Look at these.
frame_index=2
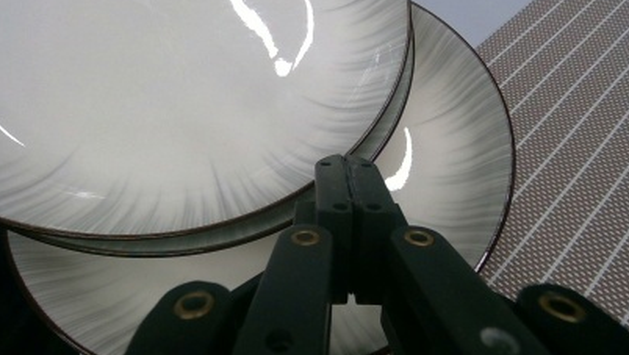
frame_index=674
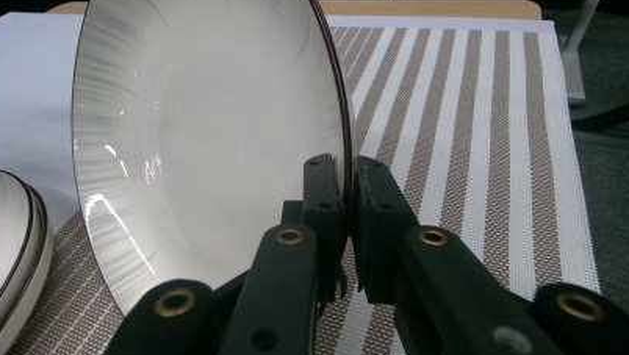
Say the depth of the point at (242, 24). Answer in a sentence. It's about 13.2 cm away.
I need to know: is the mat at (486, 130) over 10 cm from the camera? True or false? True
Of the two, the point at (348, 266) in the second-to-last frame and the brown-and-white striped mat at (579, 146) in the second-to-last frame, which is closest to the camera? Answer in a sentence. Pretty sure it's the point at (348, 266) in the second-to-last frame.
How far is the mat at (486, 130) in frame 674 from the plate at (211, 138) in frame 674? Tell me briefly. Roughly 17.3 cm.
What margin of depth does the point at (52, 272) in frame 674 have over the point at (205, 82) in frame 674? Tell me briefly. 3.6 cm behind.
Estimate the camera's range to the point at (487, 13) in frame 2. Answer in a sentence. It's 20.1 cm away.
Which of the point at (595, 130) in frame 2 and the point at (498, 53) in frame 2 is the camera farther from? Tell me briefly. The point at (498, 53) in frame 2.
